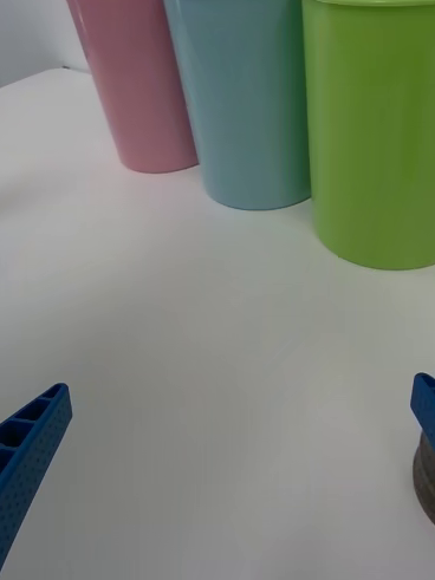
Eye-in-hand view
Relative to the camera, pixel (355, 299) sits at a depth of 388 millimeters.
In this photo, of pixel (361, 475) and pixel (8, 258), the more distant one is pixel (8, 258).
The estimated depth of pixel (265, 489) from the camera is 288 millimeters.
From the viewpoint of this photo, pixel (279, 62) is 385 millimeters away.
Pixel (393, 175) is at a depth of 338 millimeters.
